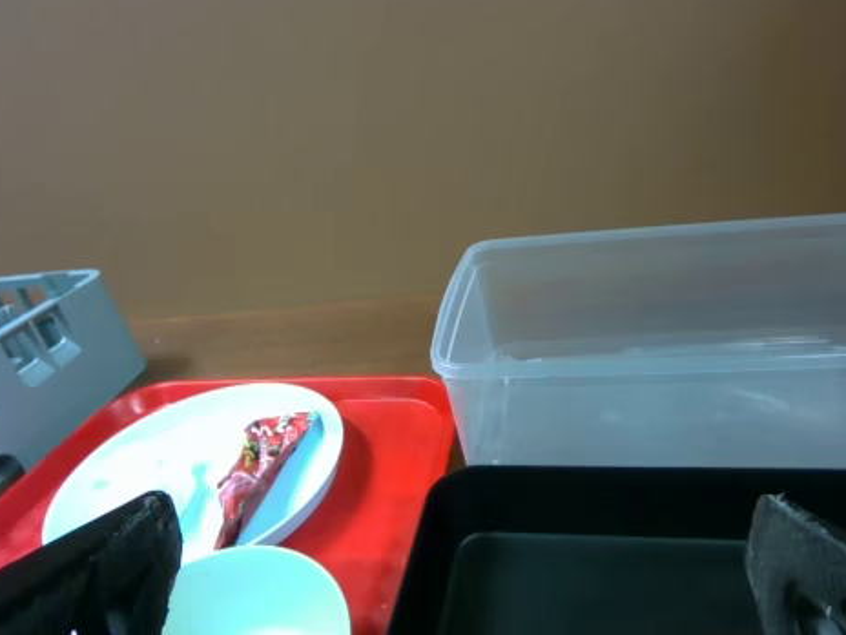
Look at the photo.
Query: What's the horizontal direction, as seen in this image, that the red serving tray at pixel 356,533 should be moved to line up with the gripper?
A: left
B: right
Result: B
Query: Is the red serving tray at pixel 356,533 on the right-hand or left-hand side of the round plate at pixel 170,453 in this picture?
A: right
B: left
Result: A
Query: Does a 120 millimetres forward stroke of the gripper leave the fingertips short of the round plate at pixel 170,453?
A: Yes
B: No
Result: A
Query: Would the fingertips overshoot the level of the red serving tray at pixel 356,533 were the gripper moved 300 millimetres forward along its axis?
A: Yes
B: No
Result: A
